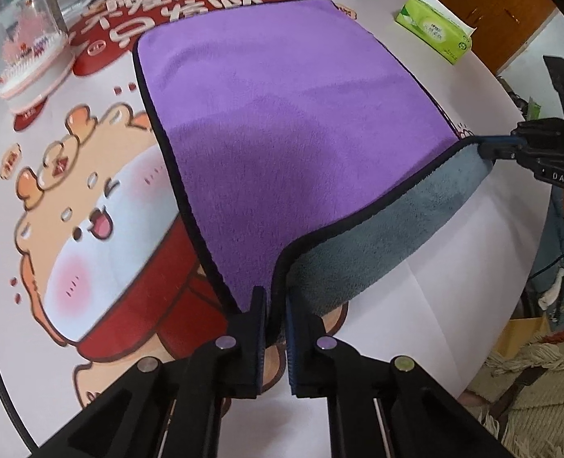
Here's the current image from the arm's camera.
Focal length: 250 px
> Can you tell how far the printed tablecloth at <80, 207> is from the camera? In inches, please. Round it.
5 inches
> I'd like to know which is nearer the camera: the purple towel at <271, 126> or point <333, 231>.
Point <333, 231>
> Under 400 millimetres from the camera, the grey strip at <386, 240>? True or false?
True
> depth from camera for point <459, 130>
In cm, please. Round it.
23 centimetres
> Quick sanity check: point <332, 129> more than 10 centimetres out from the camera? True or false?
True
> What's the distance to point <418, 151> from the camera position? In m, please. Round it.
0.20 metres
